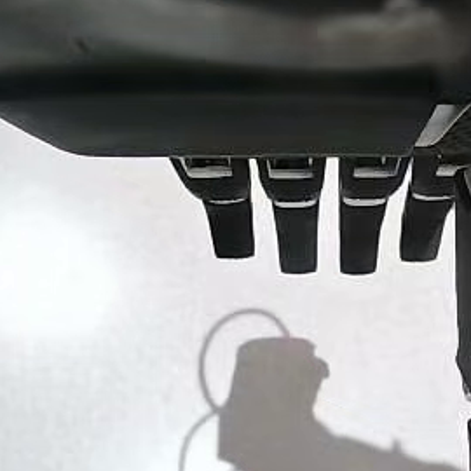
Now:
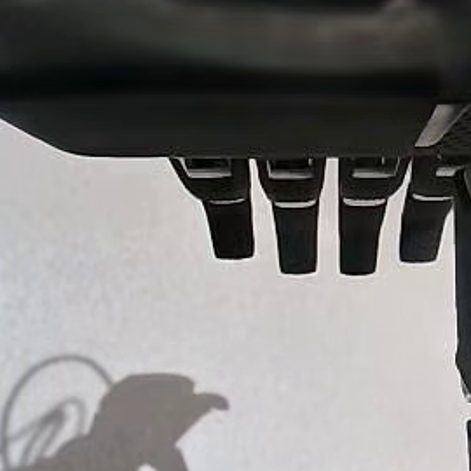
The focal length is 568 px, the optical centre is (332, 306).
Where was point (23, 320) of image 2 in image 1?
[198, 272]
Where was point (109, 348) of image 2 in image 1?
[278, 286]
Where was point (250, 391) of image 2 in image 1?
[421, 309]
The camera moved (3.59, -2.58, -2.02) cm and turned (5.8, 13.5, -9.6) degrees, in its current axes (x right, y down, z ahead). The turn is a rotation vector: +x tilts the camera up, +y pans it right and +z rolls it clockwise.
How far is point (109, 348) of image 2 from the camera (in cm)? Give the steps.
Match in image 1: (278, 286)
Lens distortion: small
With the camera's turn undone = (278, 286) rotated by (-5.8, -13.5, 9.6) degrees = (137, 323)
Disparity in x = 137 - 109 = 28 px
Pixels from centre = 137 - 332 = -195 px
Depth = (focal length × move right - pixels from centre × move ahead) / disparity = (568 × 3.59 - (-195) × (-2.02)) / 28 = (2039.12 - 393.9) / 28 = 1645.22 / 28 = 58.8 cm
